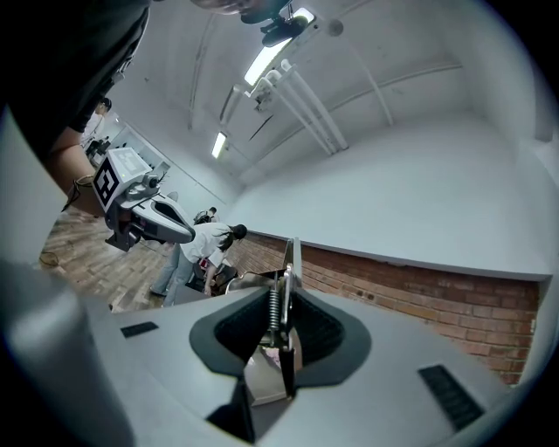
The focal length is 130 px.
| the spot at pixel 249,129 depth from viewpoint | 2.32 m |
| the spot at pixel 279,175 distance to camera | 2.80 m |
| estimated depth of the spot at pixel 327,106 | 1.48 m |
